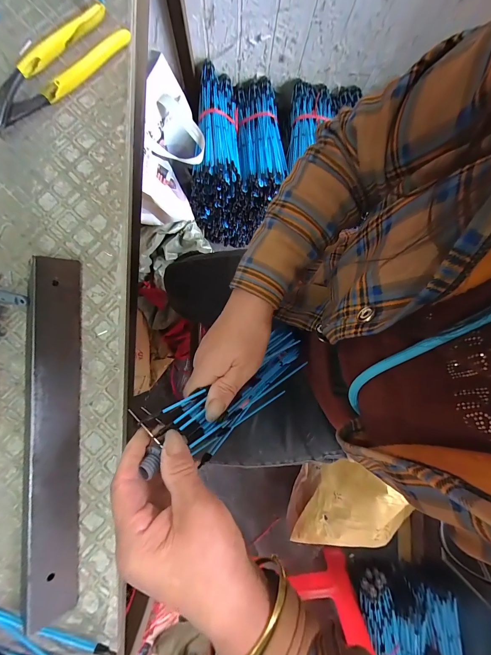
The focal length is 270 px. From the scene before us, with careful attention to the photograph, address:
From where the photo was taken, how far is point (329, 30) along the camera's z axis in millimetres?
570

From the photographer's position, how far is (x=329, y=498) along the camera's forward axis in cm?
77.0

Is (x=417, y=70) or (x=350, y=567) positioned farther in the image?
(x=350, y=567)

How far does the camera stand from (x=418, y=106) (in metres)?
0.186

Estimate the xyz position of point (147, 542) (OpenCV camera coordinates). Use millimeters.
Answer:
(-56, 125, 168)

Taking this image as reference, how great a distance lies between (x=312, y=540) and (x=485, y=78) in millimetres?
1057

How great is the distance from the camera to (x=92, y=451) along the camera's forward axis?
0.273m

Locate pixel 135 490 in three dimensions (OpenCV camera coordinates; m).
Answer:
(-0.073, 0.109, 0.194)

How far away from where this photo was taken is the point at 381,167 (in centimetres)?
22.7

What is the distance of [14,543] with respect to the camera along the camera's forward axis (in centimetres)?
27.0

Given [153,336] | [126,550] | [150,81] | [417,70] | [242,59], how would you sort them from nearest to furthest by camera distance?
[126,550] → [417,70] → [150,81] → [242,59] → [153,336]

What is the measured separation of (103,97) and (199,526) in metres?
0.392

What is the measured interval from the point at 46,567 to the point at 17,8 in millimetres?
536

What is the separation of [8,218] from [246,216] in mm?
651

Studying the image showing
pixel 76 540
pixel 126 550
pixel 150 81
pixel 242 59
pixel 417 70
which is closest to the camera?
pixel 126 550

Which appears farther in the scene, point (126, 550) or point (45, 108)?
point (45, 108)

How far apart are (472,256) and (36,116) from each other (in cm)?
39.8

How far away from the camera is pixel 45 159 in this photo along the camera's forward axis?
0.278 m

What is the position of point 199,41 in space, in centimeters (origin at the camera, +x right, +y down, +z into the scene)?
(-10.3, -67.3, 62.6)

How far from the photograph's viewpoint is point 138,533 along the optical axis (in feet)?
0.567

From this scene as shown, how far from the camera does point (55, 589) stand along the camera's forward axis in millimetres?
256

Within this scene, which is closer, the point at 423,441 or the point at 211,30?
the point at 423,441

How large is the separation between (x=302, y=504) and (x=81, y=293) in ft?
3.035
